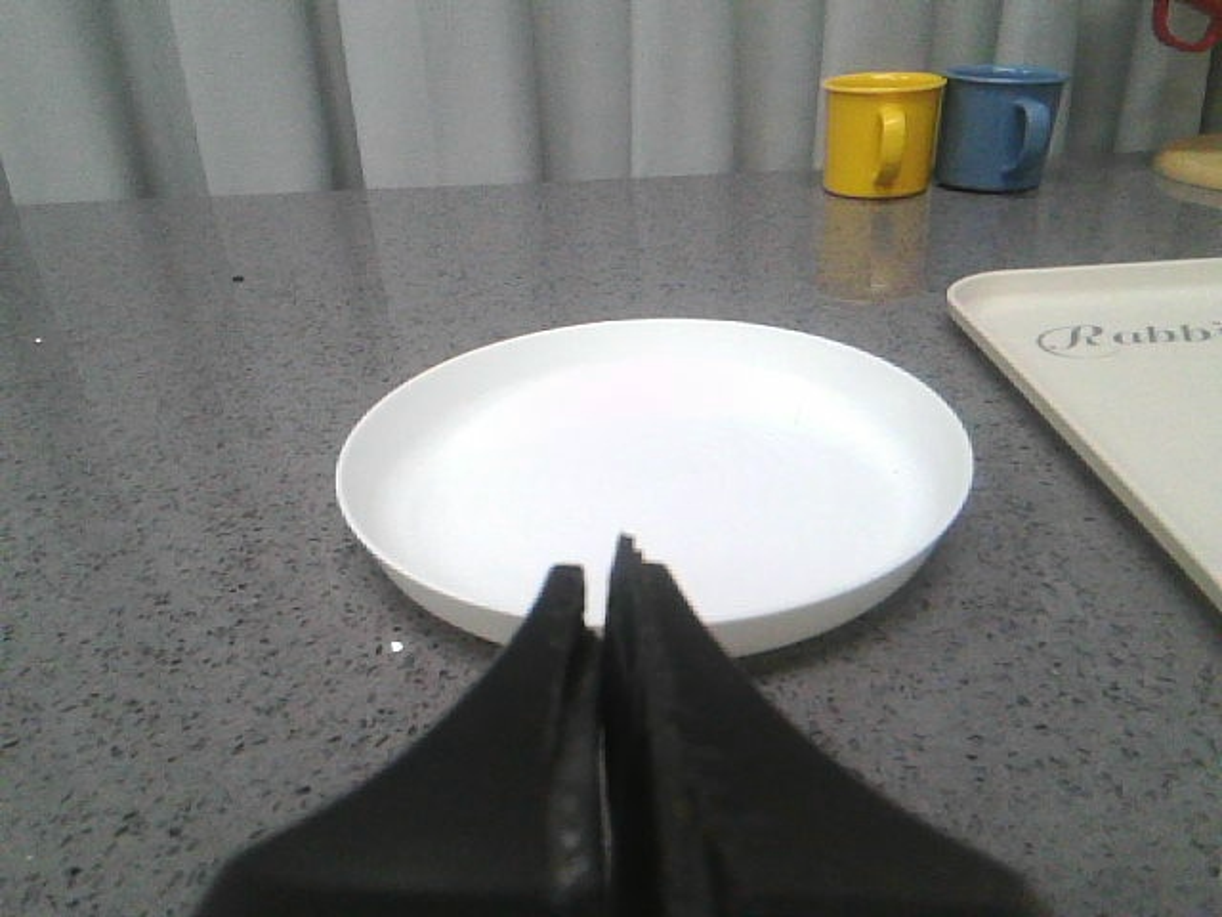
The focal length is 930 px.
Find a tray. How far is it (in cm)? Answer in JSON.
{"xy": [1110, 344], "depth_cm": 36.6}
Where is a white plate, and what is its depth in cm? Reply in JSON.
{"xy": [774, 463], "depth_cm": 29.8}
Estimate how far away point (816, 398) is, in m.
0.327
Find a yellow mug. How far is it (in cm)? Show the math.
Position in the image: (881, 113)
Opposite edges: (827, 135), (934, 135)
Apparent span = 934 - 827 = 107 px
Actual span ≈ 6.5 cm
Distance = focal length * actual span / apparent span = 930 * 6.5 / 107 = 56.5 cm
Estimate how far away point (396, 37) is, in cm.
64.5
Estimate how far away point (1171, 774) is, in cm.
18.3
